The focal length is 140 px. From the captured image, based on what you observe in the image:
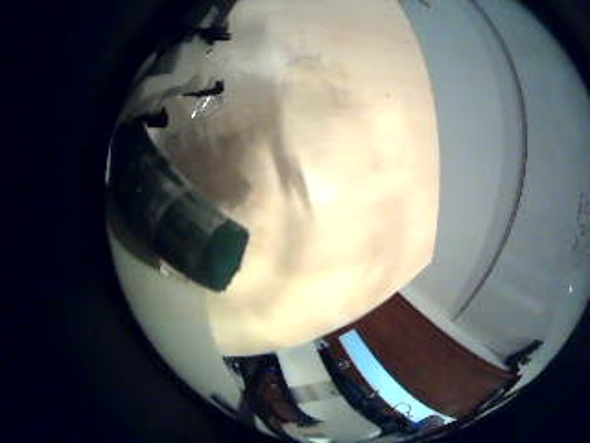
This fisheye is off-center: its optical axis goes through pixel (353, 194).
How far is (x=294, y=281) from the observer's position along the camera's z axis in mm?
125

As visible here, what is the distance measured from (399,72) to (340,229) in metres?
0.196

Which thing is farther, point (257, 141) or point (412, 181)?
point (412, 181)

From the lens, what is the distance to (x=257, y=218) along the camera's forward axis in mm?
97

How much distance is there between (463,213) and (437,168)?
0.557 m

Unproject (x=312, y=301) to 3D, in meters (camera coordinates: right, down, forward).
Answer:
(-0.053, 0.134, 0.143)

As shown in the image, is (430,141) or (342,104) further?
(430,141)

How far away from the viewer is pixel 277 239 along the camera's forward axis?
10.8cm

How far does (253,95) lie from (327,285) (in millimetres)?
202

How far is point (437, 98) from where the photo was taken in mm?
470

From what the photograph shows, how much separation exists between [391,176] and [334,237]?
92 millimetres

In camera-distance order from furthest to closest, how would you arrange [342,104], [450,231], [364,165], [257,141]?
[450,231], [364,165], [342,104], [257,141]

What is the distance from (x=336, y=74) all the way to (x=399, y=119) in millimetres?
83

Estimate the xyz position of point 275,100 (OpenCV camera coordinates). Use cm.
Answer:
(-6.0, -7.2, 8.3)

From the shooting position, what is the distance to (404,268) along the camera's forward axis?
0.733 feet

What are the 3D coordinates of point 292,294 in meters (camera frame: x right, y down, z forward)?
(-0.070, 0.112, 0.127)

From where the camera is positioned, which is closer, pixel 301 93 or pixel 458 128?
pixel 301 93

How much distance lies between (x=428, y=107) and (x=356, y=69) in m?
0.121

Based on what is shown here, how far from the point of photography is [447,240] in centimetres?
70.3

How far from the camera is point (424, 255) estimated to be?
0.832 feet

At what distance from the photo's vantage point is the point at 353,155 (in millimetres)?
126

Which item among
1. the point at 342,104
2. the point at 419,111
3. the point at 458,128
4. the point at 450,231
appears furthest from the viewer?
the point at 450,231

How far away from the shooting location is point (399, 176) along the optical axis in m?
0.161
